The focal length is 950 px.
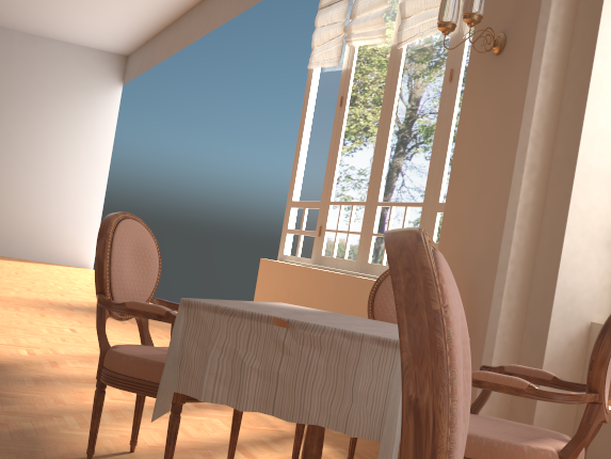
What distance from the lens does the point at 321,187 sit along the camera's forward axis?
24.2 ft

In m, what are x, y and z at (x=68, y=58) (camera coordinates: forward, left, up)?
(17.30, 4.29, 3.09)

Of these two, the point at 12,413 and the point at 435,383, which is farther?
the point at 12,413

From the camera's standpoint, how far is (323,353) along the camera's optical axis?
9.34 feet

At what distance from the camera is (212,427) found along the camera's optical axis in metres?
4.47

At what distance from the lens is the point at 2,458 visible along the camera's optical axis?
3.31 metres

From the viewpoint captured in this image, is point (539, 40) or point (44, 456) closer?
point (44, 456)

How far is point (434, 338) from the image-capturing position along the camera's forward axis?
943mm

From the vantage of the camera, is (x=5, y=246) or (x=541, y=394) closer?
(x=541, y=394)

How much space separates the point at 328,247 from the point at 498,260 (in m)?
3.12

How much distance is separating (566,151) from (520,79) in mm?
378

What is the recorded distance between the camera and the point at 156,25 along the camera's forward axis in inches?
576

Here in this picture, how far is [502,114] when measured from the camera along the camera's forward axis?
4.13 metres

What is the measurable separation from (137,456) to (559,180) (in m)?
2.04

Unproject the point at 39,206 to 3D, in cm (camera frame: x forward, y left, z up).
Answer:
(1720, 481, 41)

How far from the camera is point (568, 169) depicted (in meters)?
3.87

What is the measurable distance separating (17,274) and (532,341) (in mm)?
10127

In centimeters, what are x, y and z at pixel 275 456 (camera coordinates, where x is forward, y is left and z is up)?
(406, 13, -98)

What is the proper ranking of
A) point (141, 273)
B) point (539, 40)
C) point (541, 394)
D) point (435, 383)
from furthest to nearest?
point (539, 40), point (141, 273), point (541, 394), point (435, 383)

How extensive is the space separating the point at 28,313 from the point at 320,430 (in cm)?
555

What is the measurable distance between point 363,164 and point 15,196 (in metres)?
11.8

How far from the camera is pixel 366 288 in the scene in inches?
234

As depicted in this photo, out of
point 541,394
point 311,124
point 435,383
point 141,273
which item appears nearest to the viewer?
point 435,383
